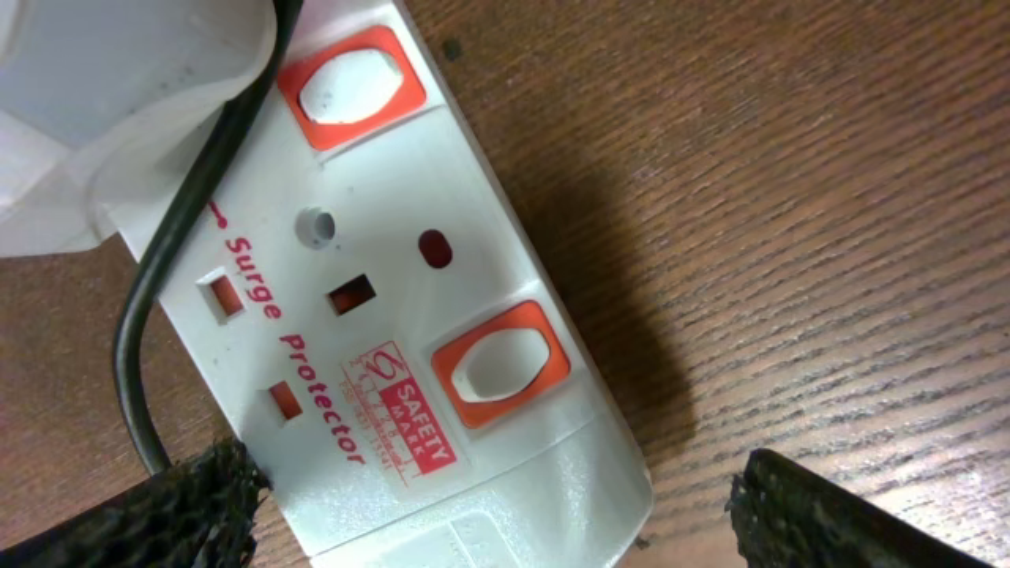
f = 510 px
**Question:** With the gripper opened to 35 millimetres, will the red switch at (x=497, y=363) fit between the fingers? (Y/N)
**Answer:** Y

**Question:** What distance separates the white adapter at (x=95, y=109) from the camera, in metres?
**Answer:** 0.065 metres

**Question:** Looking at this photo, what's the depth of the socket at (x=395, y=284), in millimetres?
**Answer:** 88 millimetres

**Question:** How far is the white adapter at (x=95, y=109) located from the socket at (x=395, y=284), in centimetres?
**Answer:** 4.7 centimetres

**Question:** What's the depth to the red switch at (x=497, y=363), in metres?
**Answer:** 0.089 metres

